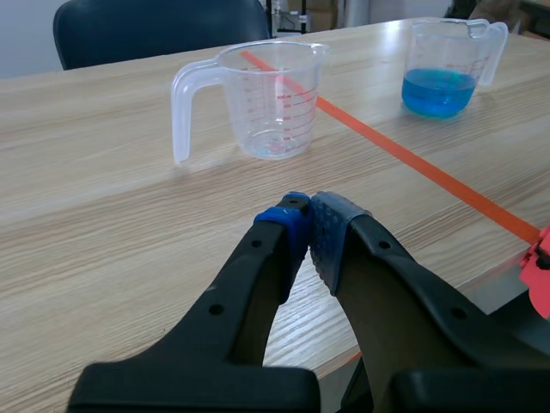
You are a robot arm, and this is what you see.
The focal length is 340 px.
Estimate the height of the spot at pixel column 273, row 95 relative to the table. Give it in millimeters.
66 millimetres
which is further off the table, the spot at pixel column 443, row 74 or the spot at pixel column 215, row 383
the spot at pixel column 215, row 383
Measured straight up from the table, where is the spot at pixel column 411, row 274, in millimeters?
107 millimetres
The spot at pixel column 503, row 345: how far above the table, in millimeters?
111 millimetres
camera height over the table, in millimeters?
167 millimetres
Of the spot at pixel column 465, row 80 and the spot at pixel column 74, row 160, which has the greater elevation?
the spot at pixel column 465, row 80
